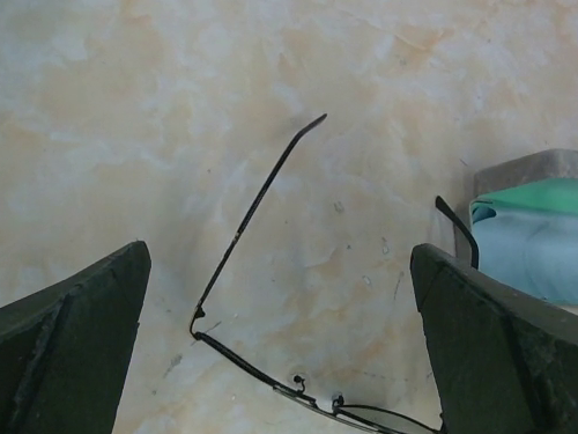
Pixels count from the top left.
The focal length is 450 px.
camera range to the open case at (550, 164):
23.6cm.
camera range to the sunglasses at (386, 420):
26.6cm.
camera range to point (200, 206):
25.3cm.
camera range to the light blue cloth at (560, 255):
32.3cm.
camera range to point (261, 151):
27.1cm.
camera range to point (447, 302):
11.9cm.
